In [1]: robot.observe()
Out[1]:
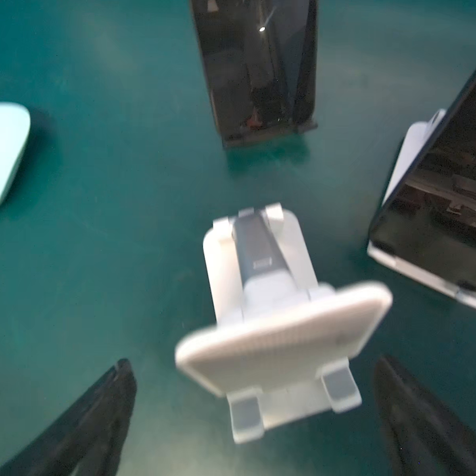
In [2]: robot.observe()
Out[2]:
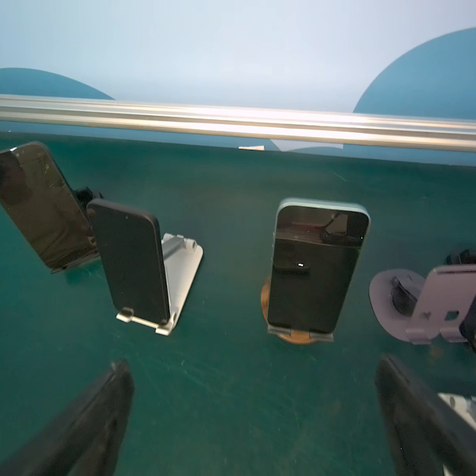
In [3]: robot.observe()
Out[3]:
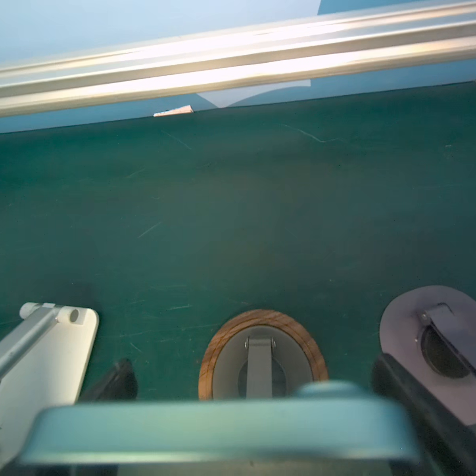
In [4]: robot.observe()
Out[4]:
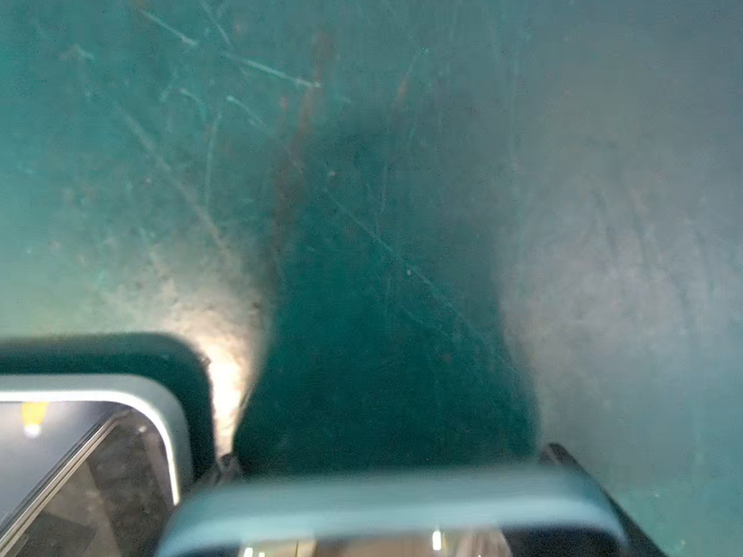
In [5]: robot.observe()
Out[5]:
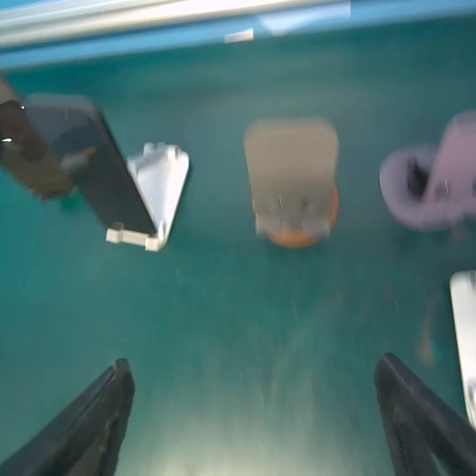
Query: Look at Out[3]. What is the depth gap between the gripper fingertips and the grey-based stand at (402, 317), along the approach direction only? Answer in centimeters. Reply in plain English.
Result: In the gripper's forward direction, the gap from the tips to the grey-based stand at (402, 317) measures 8.6 cm.
